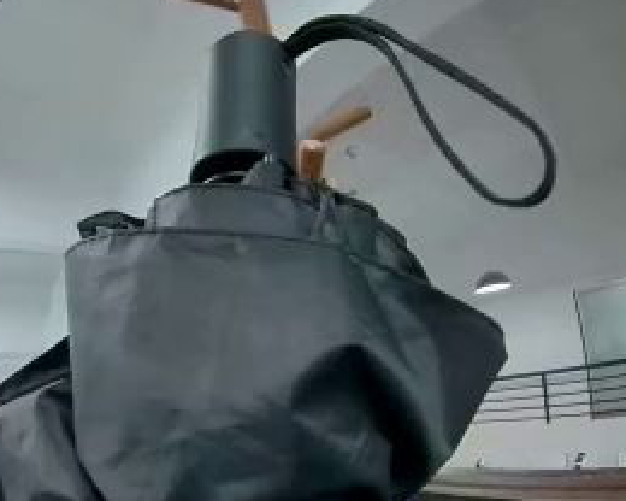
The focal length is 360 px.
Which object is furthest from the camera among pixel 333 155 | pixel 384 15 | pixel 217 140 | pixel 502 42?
pixel 333 155

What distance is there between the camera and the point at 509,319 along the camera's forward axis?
5.890m

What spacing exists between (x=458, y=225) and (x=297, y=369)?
5.186 metres

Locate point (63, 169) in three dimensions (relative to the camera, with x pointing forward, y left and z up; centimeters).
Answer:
(263.3, 202.7, 76.7)

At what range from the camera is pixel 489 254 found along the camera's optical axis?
5278 millimetres

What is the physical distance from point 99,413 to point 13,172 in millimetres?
3301

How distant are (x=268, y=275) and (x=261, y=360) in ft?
0.058

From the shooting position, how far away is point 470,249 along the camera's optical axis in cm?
525.5

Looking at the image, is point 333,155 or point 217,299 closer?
point 217,299

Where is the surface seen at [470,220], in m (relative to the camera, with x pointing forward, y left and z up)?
(4.804, -2.058, 0.431)

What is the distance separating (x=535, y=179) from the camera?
4251mm

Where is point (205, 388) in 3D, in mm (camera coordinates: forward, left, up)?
(64, 20, -26)

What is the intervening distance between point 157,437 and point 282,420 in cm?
2.5

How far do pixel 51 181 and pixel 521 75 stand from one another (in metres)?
3.985

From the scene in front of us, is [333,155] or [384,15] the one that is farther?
[333,155]

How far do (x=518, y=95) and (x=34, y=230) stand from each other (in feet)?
13.872

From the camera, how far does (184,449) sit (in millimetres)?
58

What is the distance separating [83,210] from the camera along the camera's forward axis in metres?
2.644

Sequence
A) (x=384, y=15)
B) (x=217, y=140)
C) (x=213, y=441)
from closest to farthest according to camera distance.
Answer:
(x=213, y=441) < (x=217, y=140) < (x=384, y=15)

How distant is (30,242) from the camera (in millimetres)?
2276

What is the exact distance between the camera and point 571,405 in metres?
4.917

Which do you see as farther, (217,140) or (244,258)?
(217,140)

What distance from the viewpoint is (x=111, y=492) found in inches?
2.11
